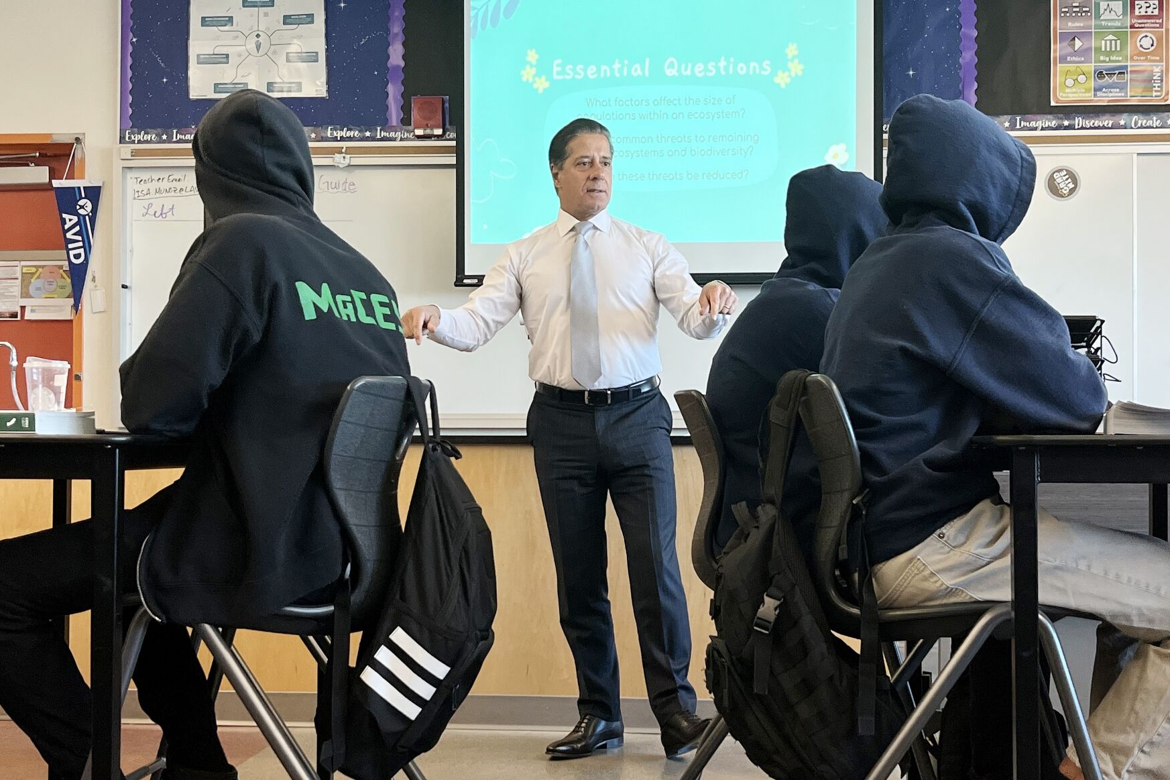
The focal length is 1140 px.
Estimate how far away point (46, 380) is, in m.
2.072
